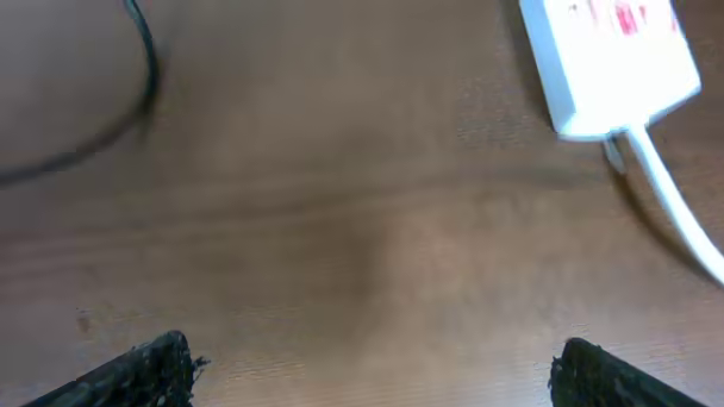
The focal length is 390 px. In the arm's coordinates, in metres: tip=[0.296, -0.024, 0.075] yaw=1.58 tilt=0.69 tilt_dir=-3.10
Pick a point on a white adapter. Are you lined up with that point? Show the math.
White adapter: at (610, 43)
Going straight down, the gripper lands at: (383, 337)
Offset right in the picture: about 0.108 m
Offset up in the picture: about 0.135 m
Picture right, in the arm's axes = (cos(yaw), sin(yaw)) = (cos(1.58), sin(1.58)) = (-0.009, 1.000)
Picture up, in the arm's axes = (-sin(yaw), cos(yaw)) = (-1.000, -0.009)
Move = offset right * picture right + offset up * picture up = 0.108 * (-0.009, 1.000) + 0.135 * (-1.000, -0.009) = (-0.136, 0.107) m
Target = tip + move = (0.296, -0.024) + (-0.136, 0.107) = (0.160, 0.083) m
Distance to move = sqrt((-0.136)^2 + 0.107^2) = 0.173 m
Lined up (within 0.02 m)? 0.173 >= 0.02, so no
